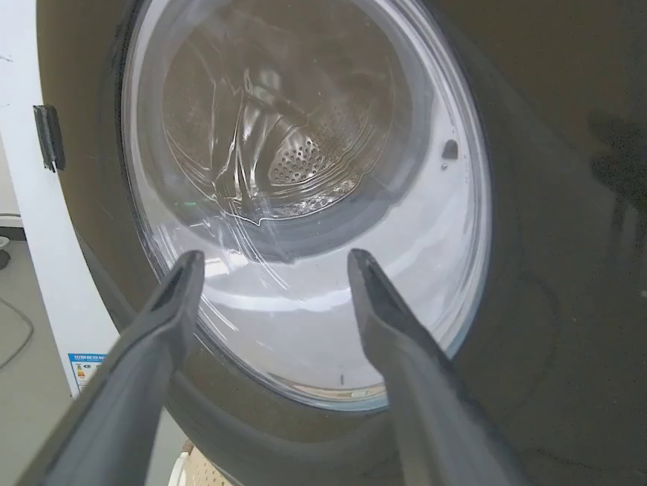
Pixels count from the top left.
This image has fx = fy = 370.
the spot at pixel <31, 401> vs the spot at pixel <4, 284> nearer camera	The spot at pixel <31, 401>.
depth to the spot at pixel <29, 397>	56.1 cm.
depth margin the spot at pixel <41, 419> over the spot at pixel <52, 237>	14.2 cm.
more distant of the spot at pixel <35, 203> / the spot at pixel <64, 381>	The spot at pixel <64, 381>.
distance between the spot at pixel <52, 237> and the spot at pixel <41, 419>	35.7 cm.
